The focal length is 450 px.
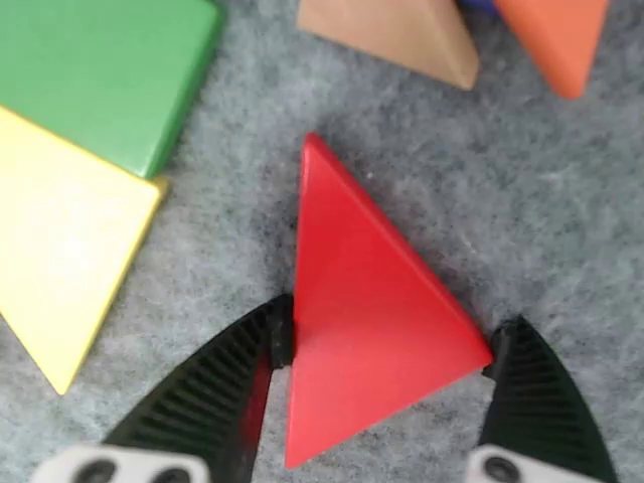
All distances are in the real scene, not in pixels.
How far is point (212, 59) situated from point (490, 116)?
57mm

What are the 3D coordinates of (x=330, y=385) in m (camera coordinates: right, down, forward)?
(0.000, 0.038, 0.119)

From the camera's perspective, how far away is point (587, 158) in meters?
0.096

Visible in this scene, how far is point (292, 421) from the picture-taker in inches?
4.93

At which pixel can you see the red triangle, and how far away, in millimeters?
(362,302), 106 millimeters

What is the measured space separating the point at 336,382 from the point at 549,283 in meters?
0.058

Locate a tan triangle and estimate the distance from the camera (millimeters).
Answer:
[393, 29], 77 millimeters

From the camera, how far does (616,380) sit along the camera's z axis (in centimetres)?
12.4

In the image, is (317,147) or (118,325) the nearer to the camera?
(317,147)

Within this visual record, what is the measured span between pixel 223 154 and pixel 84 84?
28 millimetres

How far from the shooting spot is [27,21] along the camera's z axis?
0.257ft

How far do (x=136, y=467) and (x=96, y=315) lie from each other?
5.0 cm

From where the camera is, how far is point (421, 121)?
0.307 feet

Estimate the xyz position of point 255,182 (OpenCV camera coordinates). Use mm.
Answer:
(-17, -13, 101)

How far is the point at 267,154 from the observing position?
98 millimetres

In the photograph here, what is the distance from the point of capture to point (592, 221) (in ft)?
0.336

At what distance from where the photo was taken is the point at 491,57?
0.088 m

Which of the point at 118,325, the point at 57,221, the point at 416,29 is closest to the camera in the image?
the point at 416,29

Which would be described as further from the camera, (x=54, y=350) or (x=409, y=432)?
(x=409, y=432)
